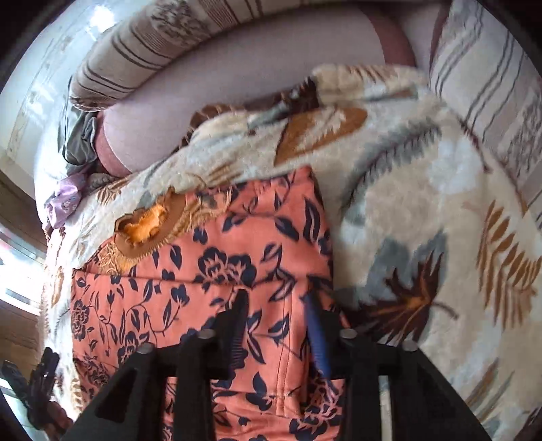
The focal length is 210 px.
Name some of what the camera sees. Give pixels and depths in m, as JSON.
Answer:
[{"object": "garment", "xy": [210, 258], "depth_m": 0.162}]

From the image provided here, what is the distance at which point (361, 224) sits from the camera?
151 mm

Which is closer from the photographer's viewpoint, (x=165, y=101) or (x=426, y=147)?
(x=426, y=147)

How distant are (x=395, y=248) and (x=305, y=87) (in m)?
0.241

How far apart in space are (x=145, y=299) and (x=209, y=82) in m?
0.331

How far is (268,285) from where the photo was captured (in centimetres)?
13.3

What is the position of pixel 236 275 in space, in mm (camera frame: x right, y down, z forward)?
(-28, 27, 149)

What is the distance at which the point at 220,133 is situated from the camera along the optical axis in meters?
0.268

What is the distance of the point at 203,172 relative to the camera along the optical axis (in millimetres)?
238

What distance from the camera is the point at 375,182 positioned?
16.2 centimetres

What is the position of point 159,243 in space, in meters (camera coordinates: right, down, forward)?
(-0.119, 0.005, 0.193)

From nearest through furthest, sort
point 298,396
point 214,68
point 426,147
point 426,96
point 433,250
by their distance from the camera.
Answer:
point 298,396
point 433,250
point 426,147
point 426,96
point 214,68

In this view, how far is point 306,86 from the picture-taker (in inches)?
9.10

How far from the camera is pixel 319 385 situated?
0.103 meters

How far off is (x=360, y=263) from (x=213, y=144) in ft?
0.786

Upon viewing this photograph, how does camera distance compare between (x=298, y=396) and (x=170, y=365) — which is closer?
(x=170, y=365)

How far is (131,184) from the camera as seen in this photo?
302 mm

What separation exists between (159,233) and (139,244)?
0.035m
